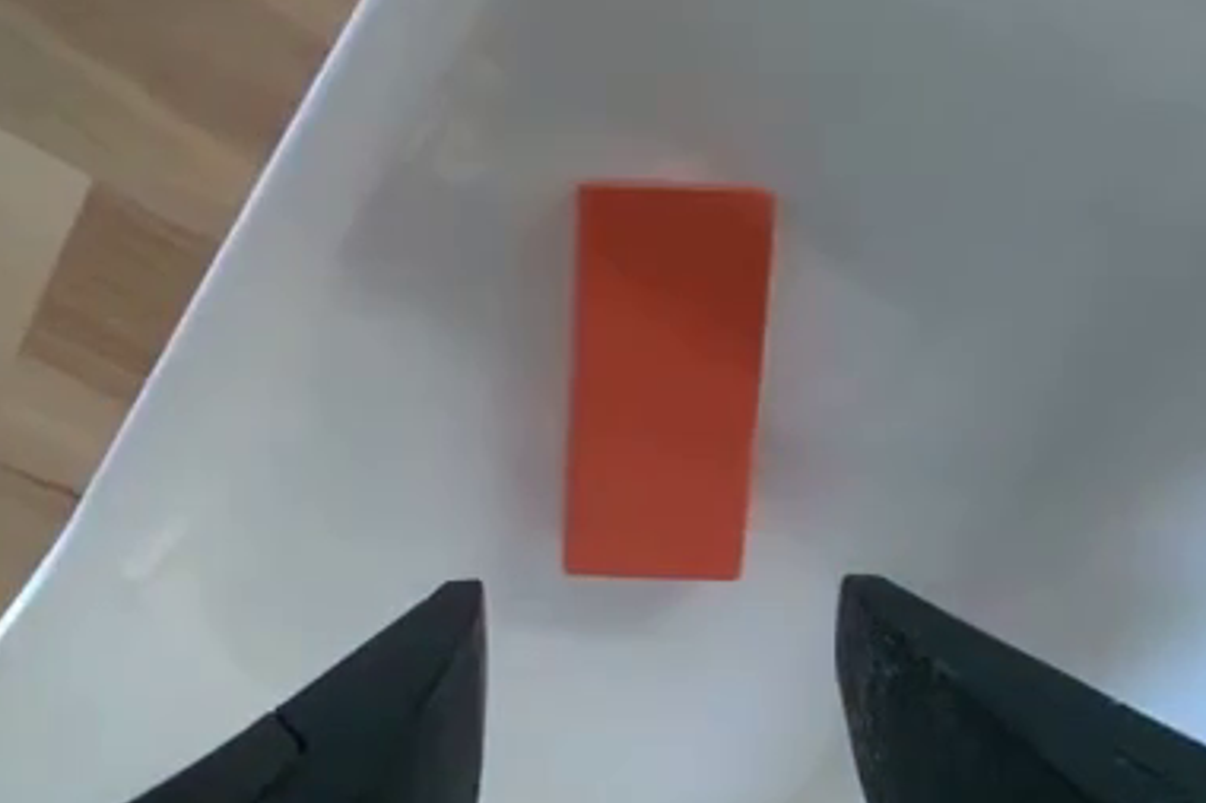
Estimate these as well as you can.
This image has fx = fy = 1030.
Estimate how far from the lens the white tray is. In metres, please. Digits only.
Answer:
0.169
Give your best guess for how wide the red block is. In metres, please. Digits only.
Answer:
0.029
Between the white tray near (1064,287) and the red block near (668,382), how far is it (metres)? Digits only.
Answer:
0.069
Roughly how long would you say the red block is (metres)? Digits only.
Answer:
0.061
